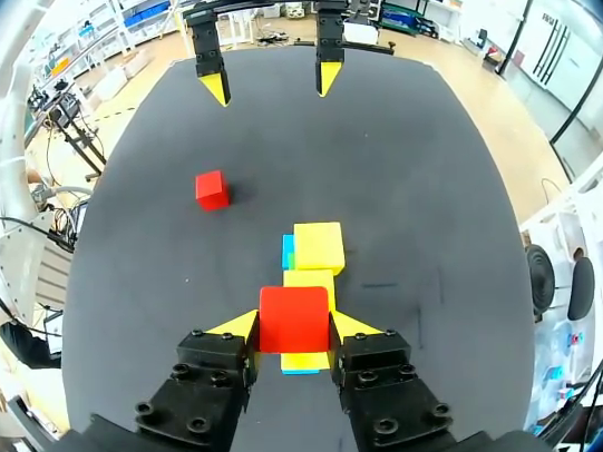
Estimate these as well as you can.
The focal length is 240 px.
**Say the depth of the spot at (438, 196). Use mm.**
The distance from the camera to the spot at (438, 196) is 263mm.

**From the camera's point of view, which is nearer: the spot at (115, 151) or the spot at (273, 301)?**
In the depth comparison of the spot at (115, 151) and the spot at (273, 301), the closer one is the spot at (273, 301).

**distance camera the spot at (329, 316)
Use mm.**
The scene depth at the spot at (329, 316) is 101mm.

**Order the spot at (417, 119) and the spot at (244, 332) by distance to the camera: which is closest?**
Between the spot at (244, 332) and the spot at (417, 119), the nearer to the camera turns out to be the spot at (244, 332).

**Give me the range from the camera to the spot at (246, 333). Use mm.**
The camera is separated from the spot at (246, 333) by 85mm.

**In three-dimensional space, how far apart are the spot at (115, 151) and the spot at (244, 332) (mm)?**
A straight line from the spot at (115, 151) to the spot at (244, 332) would be 414mm long.

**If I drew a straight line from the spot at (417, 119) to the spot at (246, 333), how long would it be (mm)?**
distance from the spot at (417, 119) to the spot at (246, 333) is roughly 386mm

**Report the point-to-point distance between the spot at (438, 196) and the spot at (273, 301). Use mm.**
The straight-line distance between the spot at (438, 196) and the spot at (273, 301) is 255mm.

